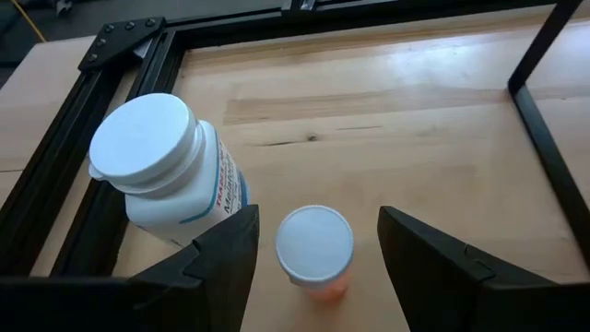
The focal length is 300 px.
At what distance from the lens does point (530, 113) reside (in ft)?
0.60

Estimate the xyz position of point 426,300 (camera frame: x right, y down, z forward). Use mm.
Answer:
(33, 33, 75)

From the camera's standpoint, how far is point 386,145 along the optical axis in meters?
0.19

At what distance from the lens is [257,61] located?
249 millimetres

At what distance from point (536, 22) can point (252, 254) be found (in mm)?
276

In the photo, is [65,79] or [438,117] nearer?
[438,117]

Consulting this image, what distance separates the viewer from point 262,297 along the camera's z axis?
0.500 feet

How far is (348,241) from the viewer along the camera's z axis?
0.09 meters

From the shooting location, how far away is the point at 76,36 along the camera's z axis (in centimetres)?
32.0

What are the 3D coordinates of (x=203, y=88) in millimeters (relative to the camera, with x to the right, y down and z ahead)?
(-76, -65, 241)

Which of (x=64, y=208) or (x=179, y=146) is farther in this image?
(x=64, y=208)

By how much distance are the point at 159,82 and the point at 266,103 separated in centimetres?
8.7

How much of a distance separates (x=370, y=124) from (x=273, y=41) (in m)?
0.12

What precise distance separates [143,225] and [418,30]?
24.2 cm

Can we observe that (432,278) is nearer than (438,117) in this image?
Yes

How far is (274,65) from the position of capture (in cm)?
24.4

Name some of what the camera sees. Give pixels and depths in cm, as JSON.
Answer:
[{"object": "larger white bottle", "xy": [166, 171], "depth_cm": 10.5}, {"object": "black frame rail", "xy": [61, 160], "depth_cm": 20.5}, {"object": "white cap", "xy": [314, 248], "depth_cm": 9.3}]

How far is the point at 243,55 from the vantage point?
0.26 meters
